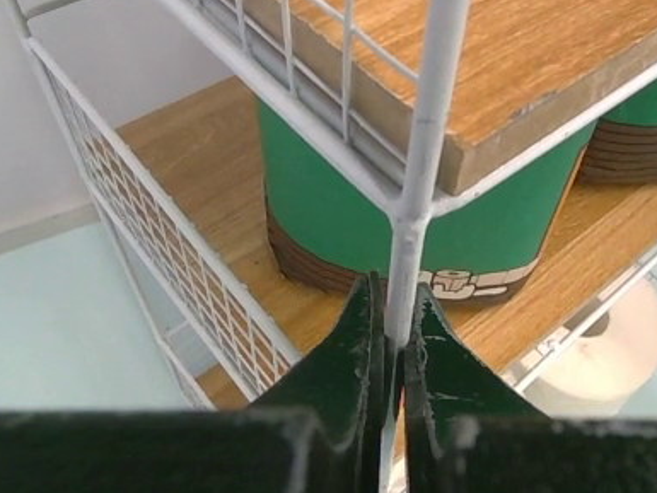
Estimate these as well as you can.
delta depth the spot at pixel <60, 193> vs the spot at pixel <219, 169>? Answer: 306 mm
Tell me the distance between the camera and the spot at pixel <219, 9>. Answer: 141 mm
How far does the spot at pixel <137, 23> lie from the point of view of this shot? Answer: 515 mm
